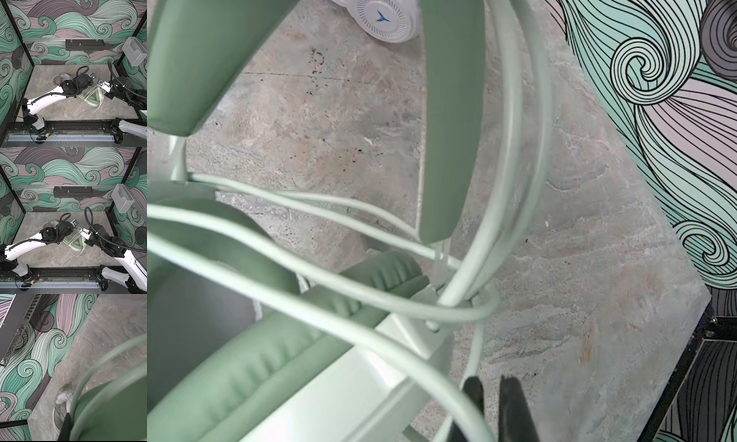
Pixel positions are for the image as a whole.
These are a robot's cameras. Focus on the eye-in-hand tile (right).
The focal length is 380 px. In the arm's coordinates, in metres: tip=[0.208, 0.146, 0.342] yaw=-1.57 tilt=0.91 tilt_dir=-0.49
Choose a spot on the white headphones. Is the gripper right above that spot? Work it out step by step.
White headphones: pixel (382, 8)
Where the gripper would land: (310, 331)
Gap right in the image ≈ 0.027 m
Gap up in the image ≈ 0.330 m
Image right, in the arm's axes = (cos(yaw), sin(yaw)) = (cos(-1.57), sin(-1.57)) = (0.001, -1.000)
Image up, in the arm's axes = (-sin(yaw), cos(yaw)) = (1.000, 0.001)
Move = gap right × image right + gap up × image up = 0.027 × (0.001, -1.000) + 0.330 × (1.000, 0.001) = (0.330, -0.027) m
Target = tip + move = (0.208, 0.146) + (0.330, -0.027) = (0.538, 0.119) m
Distance to move = √(0.330² + (-0.027)²) = 0.331 m
Lined up (within 0.02 m)? 0.331 ≥ 0.02, so no
